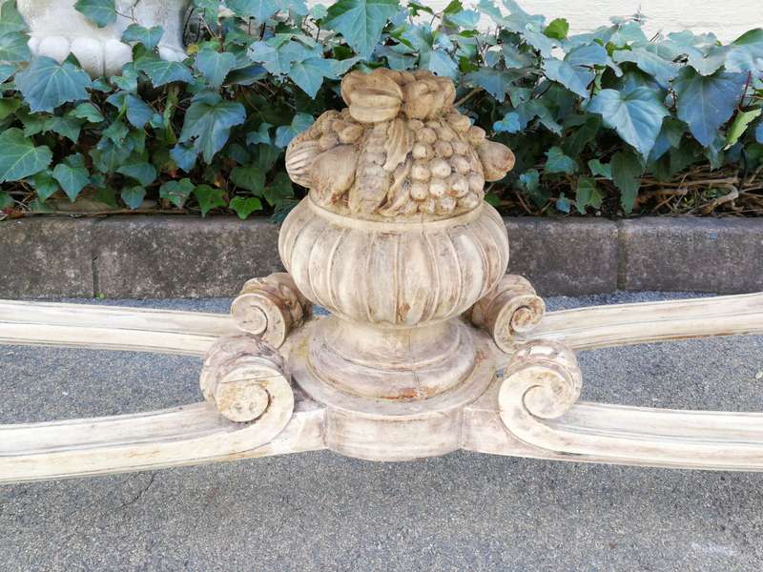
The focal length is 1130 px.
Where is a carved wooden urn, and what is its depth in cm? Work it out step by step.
Location: (396, 235)
Endpoints: (393, 401), (399, 72)
Apparent size = sqrt((399 - 393)**2 + (401 - 72)**2) = 329 px
Real size ~ 25.1 cm
Depth = focal length * real size / apparent size = 1130 * 25.1 / 329 = 86.2 cm
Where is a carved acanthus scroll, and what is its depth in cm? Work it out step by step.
Location: (246, 378)
Endpoints: (207, 354), (293, 408)
Apparent size = sqrt((293 - 207)**2 + (408 - 354)**2) = 102 px
Real size ~ 7.8 cm
Depth = focal length * real size / apparent size = 1130 * 7.8 / 102 = 86.4 cm
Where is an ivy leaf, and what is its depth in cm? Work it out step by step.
Location: (631, 115)
Endpoints: (597, 94), (659, 132)
Apparent size = sqrt((659 - 597)**2 + (132 - 94)**2) = 73 px
Real size ~ 7.9 cm
Depth = focal length * real size / apparent size = 1130 * 7.9 / 73 = 122.3 cm
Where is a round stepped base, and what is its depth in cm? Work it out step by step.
Location: (394, 415)
Endpoints: (293, 380), (484, 392)
Apparent size = sqrt((484 - 293)**2 + (392 - 380)**2) = 191 px
Real size ~ 15.0 cm
Depth = focal length * real size / apparent size = 1130 * 15.0 / 191 = 88.7 cm
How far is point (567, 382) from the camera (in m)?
0.860
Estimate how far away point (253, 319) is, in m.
0.989
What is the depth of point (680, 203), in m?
1.462
